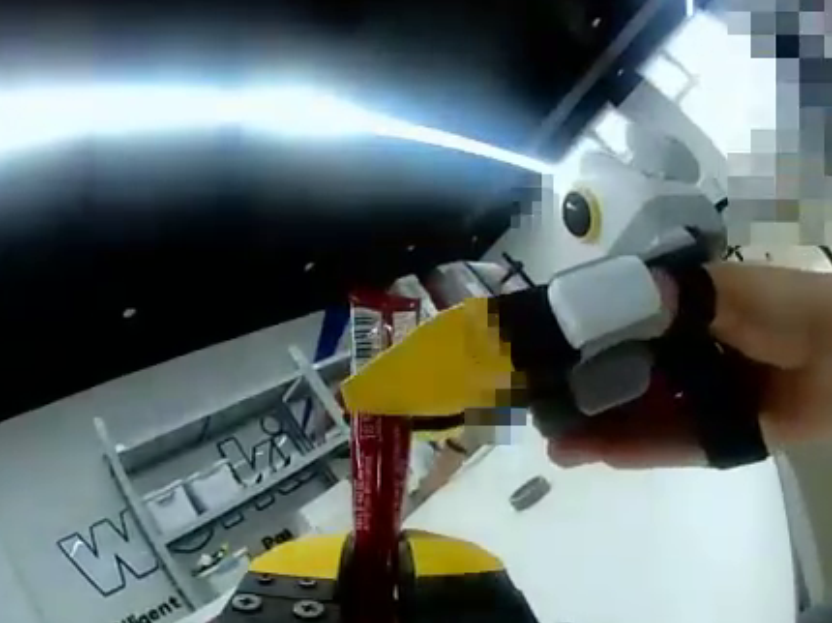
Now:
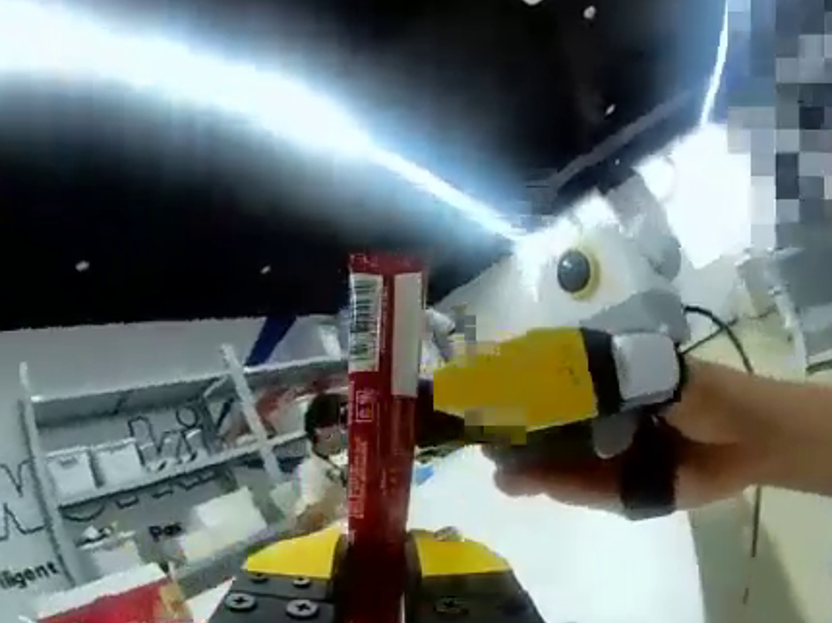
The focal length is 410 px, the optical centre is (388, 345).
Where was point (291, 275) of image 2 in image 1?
[337, 264]
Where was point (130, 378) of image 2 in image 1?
[207, 404]
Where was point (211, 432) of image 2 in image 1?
[298, 434]
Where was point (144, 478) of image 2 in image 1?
[242, 496]
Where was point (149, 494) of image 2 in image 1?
[253, 508]
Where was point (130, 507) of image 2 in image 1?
[237, 526]
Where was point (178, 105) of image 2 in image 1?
[176, 139]
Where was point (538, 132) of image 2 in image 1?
[536, 62]
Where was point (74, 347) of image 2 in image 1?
[145, 390]
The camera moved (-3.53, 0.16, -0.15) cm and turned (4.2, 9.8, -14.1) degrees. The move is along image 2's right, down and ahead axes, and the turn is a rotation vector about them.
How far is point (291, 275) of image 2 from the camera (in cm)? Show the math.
Match in image 1: (337, 264)
Lens distortion: small
With the camera's turn undone = (337, 264) rotated by (-4.2, -9.8, 14.1) degrees = (284, 274)
Parallax in x = 284 - 291 = -7 px, too small to triangulate
Estimated depth ≈ 379.5 cm
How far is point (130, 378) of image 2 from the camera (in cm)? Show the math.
Match in image 1: (207, 404)
Lens distortion: too large to triangulate
Estimated depth ≈ 265.9 cm
